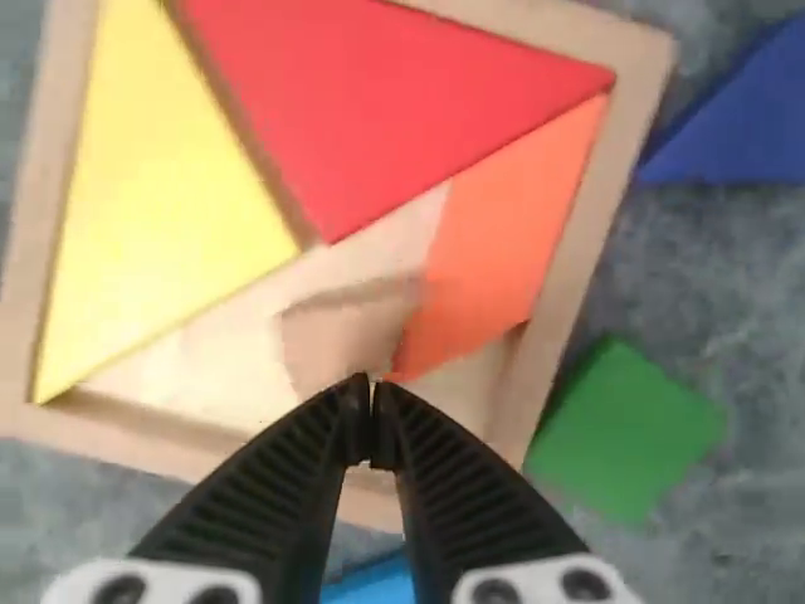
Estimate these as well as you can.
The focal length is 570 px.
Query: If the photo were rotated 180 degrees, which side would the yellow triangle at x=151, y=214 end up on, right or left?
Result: Right.
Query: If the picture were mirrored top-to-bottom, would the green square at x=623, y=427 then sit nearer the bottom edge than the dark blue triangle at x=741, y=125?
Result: No.
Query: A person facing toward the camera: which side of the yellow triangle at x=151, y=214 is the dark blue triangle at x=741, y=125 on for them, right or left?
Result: Left.
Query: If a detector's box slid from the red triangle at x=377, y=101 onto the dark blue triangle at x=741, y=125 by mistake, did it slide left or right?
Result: Right.
